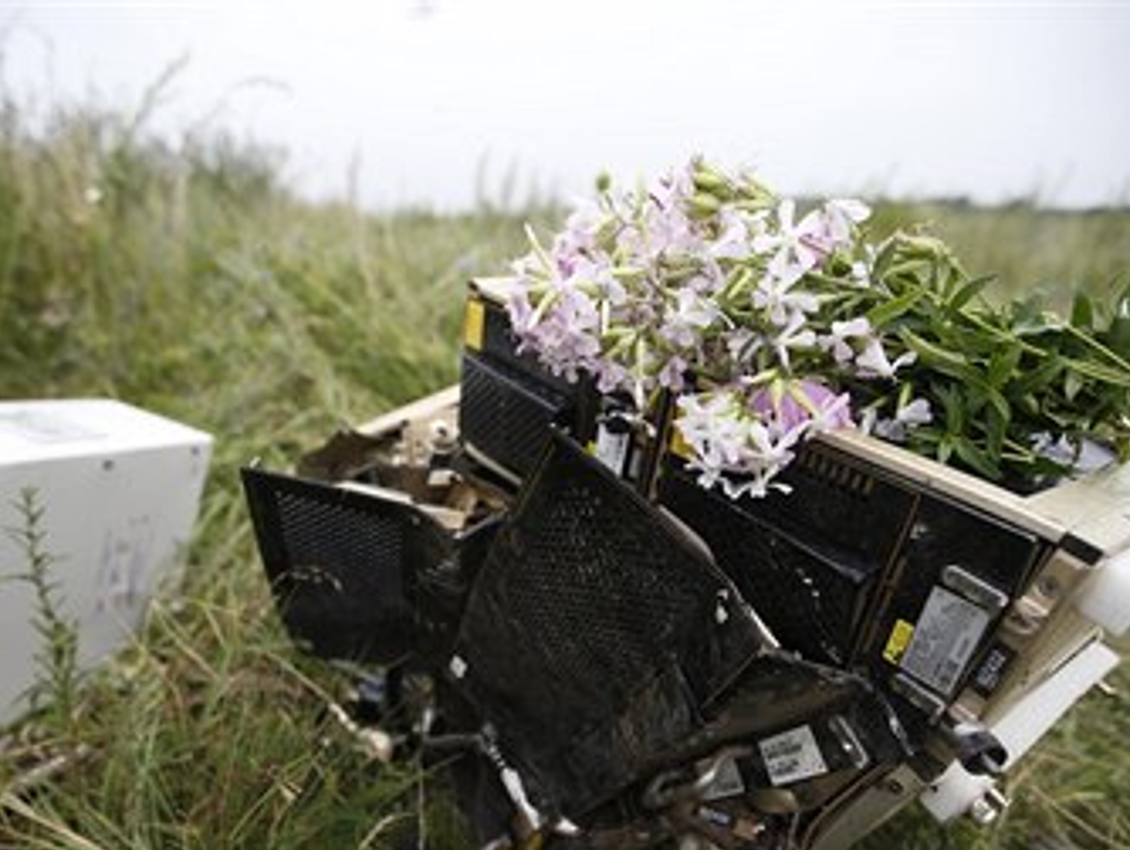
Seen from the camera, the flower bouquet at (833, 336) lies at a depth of 0.491 m.
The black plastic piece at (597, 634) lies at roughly 0.603 m from the camera.
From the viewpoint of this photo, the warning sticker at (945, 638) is 0.501 m away.
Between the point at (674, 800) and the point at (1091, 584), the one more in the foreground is the point at (1091, 584).
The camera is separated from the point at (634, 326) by 0.517 m.
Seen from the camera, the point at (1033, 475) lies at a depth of 0.528 m.
